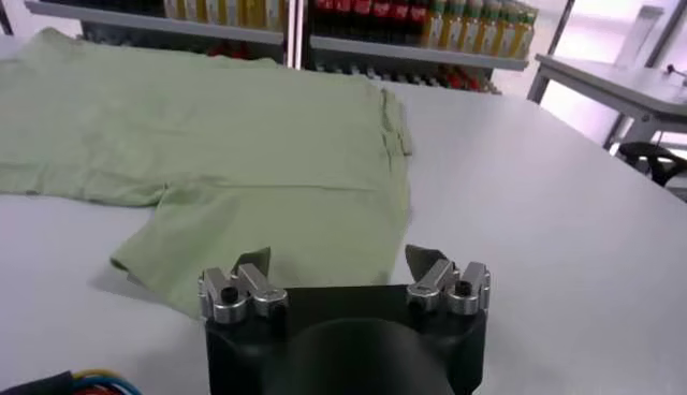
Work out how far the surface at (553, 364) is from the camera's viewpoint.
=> About 19.6 centimeters.
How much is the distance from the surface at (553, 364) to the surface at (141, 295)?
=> About 23.4 centimeters.
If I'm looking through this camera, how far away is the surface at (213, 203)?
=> About 27.0 centimeters.
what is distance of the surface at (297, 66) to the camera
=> About 129.9 centimeters.
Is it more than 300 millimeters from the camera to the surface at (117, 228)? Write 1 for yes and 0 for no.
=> 0
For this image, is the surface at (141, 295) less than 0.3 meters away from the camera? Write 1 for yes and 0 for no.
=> 1
